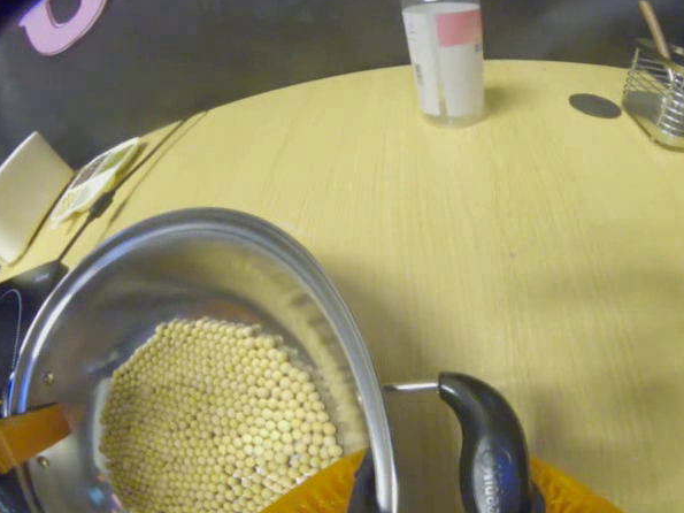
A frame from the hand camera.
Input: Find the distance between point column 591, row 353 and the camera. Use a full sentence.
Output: Point column 591, row 353 is at a depth of 159 mm.
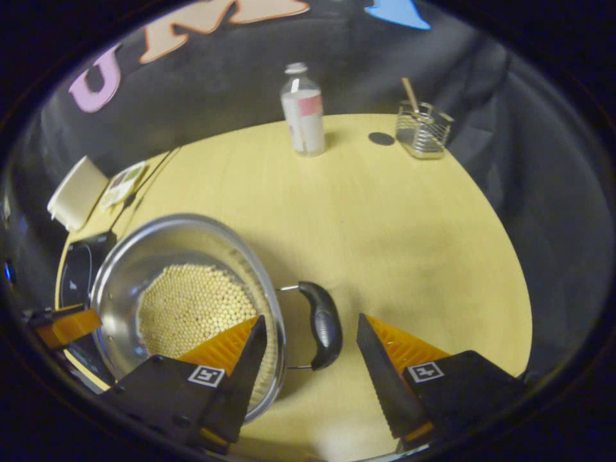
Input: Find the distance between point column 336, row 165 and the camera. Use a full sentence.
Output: Point column 336, row 165 is at a depth of 353 mm.
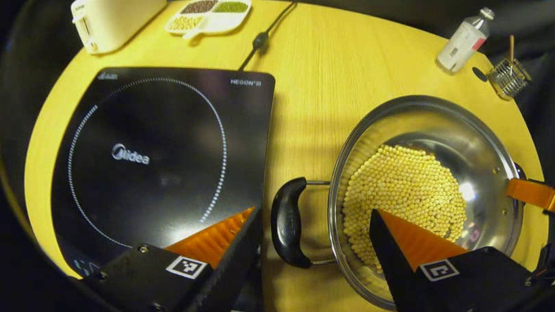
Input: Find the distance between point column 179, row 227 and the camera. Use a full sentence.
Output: Point column 179, row 227 is at a depth of 166 mm.
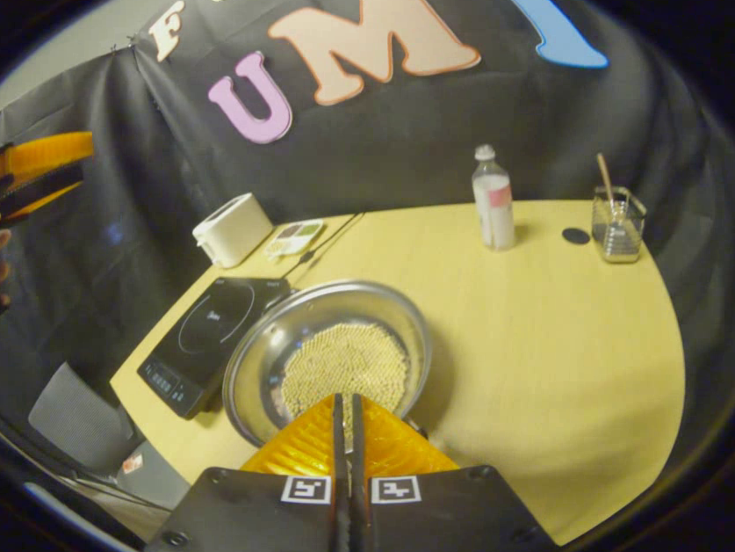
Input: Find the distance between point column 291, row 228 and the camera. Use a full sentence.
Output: Point column 291, row 228 is at a depth of 811 mm.
